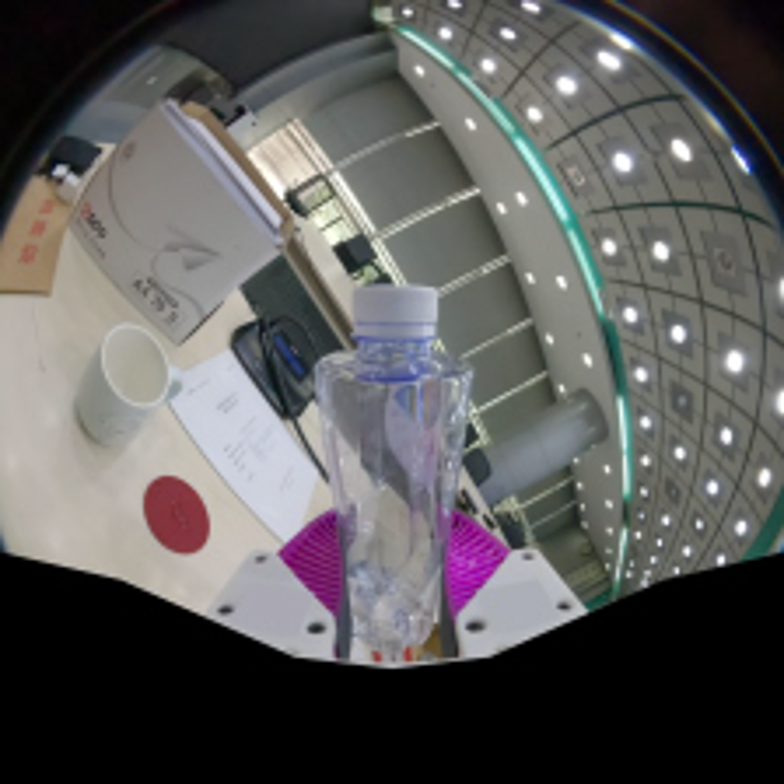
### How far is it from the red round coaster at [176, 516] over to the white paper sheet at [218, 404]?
Straight line: 19.9 cm.

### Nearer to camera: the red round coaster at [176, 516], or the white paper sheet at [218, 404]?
The red round coaster is closest.

